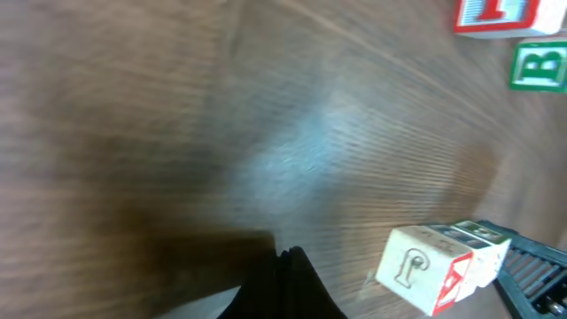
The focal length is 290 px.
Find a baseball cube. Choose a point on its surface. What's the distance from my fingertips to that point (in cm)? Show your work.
Where the fingertips would meet: pixel (280, 261), depth ≈ 9.5 cm
Baseball cube: pixel (426, 258), depth ≈ 13.1 cm
Ahead = object depth − fingertip depth = 13.1 − 9.5 = 3.6 cm
Right of the fingertips ≈ 6.6 cm
Down from the fingertips ≈ 1.1 cm
Straight-line distance = √(ahead² + right² + down²) = √(3.6² + 6.6² + 1.1²) = 7.6 cm
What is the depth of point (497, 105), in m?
0.191
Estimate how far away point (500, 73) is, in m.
0.179
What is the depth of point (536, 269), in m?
0.204
